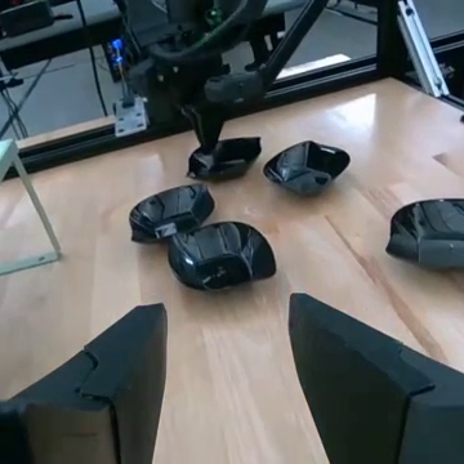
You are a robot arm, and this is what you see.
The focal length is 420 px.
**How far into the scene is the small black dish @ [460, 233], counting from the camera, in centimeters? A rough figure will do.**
31

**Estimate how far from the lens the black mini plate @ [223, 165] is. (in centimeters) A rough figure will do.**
50

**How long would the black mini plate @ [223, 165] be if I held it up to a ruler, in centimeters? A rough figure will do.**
8

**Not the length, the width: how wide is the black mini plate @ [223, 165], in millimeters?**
48

